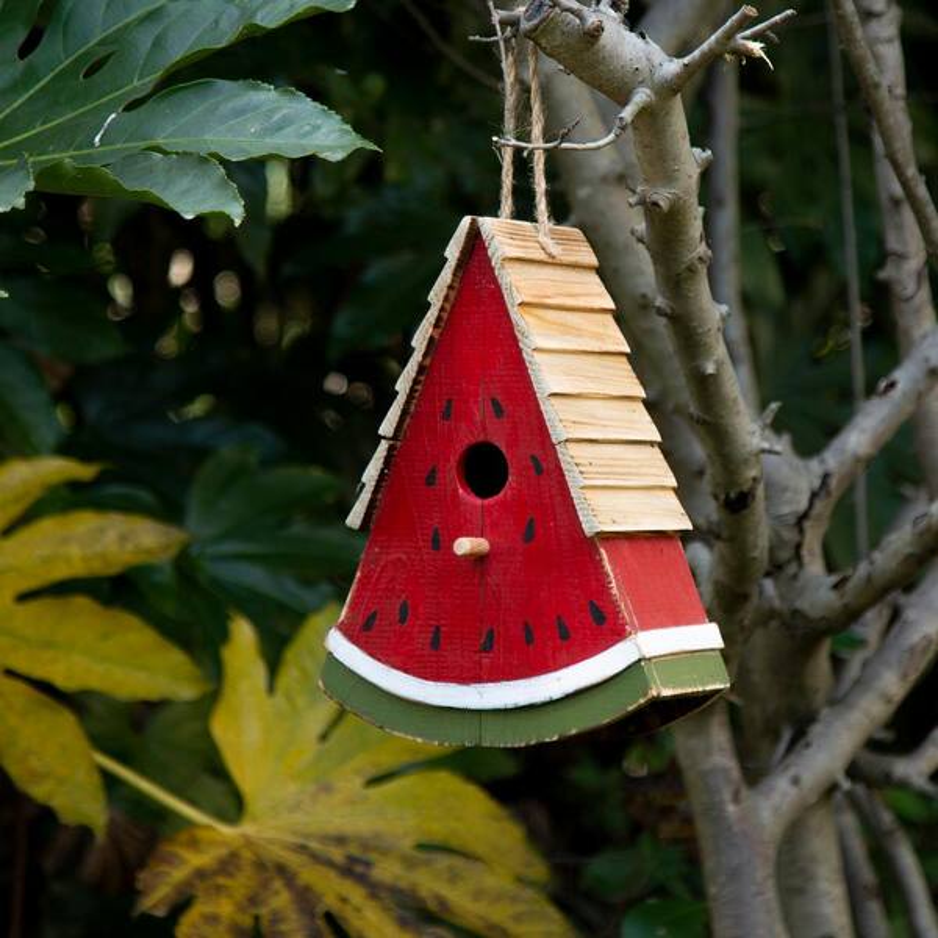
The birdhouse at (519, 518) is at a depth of 1073 mm.
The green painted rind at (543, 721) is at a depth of 1046 mm.
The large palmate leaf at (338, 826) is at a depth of 1386 mm.
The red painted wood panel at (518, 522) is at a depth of 1074 mm.
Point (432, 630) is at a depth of 1093 mm.
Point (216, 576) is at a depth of 1649 mm.
